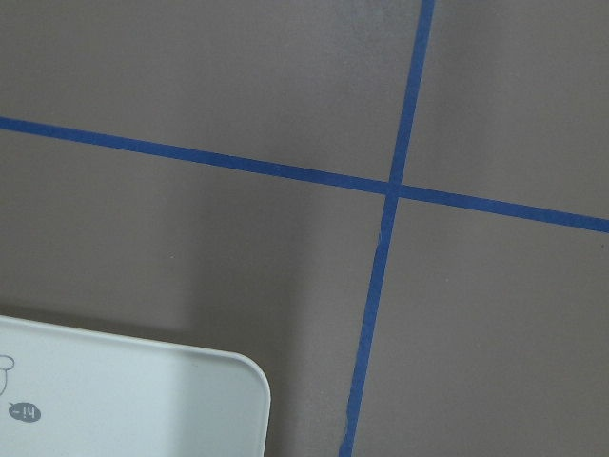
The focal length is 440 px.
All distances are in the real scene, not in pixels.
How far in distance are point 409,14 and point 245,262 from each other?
235 mm

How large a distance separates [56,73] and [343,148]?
9.73 inches

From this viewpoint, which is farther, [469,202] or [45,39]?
[45,39]

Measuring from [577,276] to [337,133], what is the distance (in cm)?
21.6

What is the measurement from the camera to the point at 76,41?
36.4 cm

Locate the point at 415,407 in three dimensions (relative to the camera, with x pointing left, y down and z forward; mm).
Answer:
(-87, 143, 347)

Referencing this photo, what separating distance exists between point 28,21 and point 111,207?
0.566 ft

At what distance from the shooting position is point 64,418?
14.30 inches

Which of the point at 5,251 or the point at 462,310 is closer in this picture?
the point at 462,310

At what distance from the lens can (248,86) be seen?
1.162ft

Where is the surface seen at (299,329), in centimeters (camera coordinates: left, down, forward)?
(0.4, 8.3, 35.3)

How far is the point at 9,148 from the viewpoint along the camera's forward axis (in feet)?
1.206

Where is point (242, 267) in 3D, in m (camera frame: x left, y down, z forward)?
(0.051, 0.032, 0.355)

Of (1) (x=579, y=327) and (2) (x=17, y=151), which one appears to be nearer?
(1) (x=579, y=327)

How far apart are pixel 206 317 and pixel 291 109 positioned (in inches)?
7.18

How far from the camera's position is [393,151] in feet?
1.138

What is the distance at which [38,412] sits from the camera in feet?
1.197

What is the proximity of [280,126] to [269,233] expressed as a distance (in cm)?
8.7

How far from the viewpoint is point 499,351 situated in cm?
34.3

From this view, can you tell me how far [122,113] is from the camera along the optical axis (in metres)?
0.361

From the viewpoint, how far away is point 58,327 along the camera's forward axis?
0.360m
